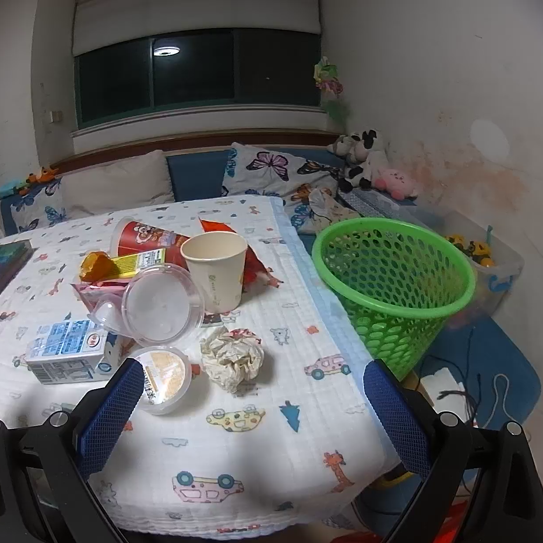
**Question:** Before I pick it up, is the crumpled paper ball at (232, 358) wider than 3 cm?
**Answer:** yes

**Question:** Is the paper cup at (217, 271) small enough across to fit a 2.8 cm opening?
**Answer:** no

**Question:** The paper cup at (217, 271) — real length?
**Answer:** 9.9 cm

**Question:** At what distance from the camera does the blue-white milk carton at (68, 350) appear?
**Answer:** 22.3 cm

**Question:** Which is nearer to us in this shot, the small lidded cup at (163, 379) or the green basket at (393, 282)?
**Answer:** the small lidded cup

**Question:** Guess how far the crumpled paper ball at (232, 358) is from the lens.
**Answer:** 22.0 cm

